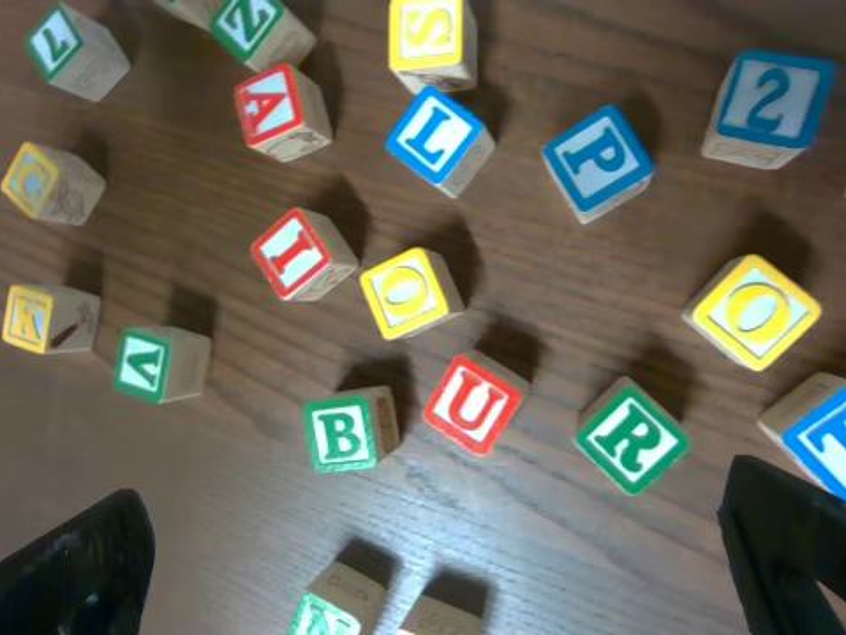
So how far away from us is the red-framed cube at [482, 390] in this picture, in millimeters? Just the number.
220
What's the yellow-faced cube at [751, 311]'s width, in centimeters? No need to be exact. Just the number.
3
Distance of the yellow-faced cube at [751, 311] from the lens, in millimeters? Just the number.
193
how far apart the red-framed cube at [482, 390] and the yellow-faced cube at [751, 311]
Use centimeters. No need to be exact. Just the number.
10
